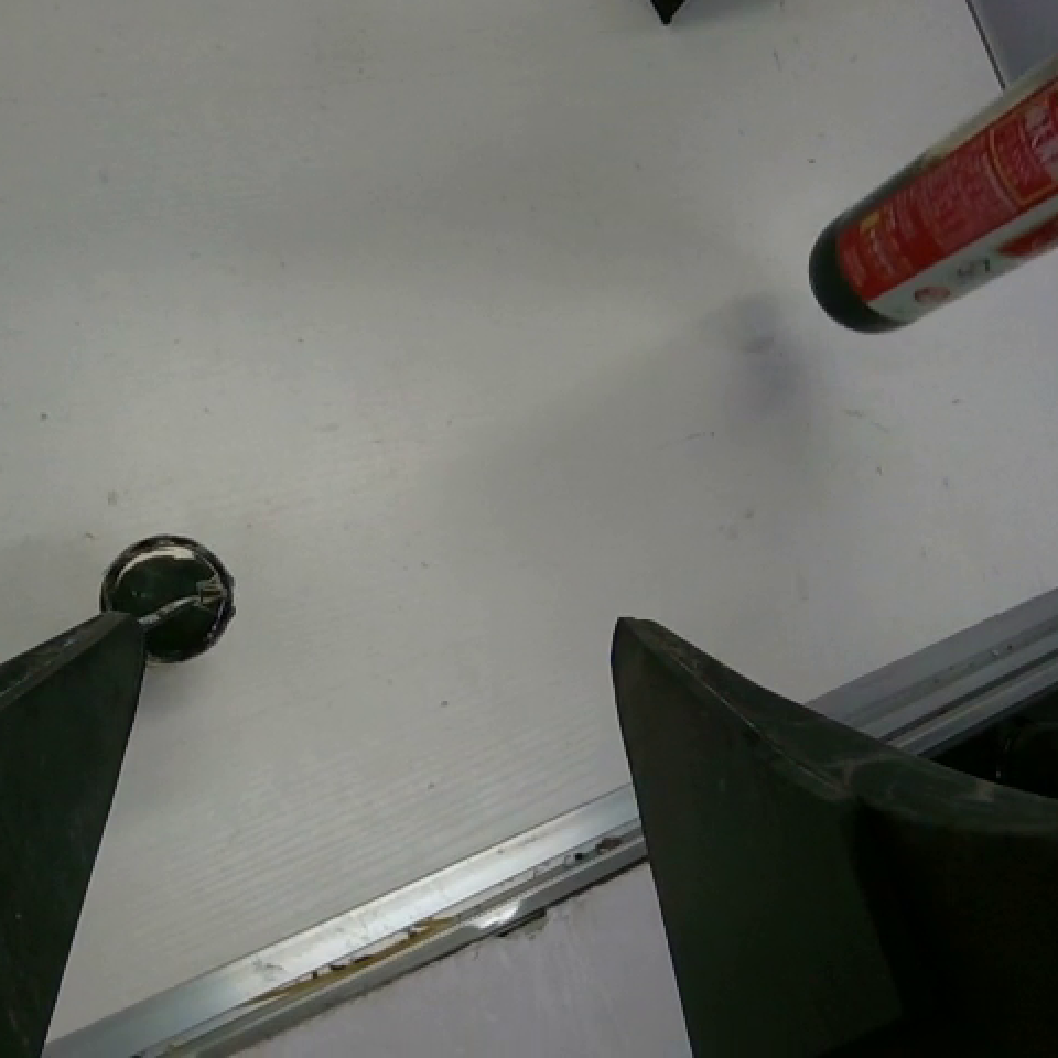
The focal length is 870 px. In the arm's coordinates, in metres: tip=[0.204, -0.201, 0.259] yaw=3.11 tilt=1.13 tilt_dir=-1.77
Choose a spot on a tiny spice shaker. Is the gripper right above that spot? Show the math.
Tiny spice shaker: at (1030, 175)
Where the gripper would land: (207, 690)
Error right in the picture ≈ 0.265 m
Error up in the picture ≈ 0.183 m
Picture right, in the arm's axes = (cos(yaw), sin(yaw)) = (cos(3.11), sin(3.11)) = (-1.000, 0.032)
Picture up, in the arm's axes = (-sin(yaw), cos(yaw)) = (-0.032, -1.000)
Move = error right * picture right + error up * picture up = 0.265 * (-1.000, 0.032) + 0.183 * (-0.032, -1.000) = (-0.271, -0.175) m
Goal = tip + move = (0.204, -0.201) + (-0.271, -0.175) = (-0.067, -0.376) m
Distance to move = sqrt((-0.271)^2 + (-0.175)^2) = 0.323 m
Lined up (within 0.02 m)? 0.323 >= 0.02, so no
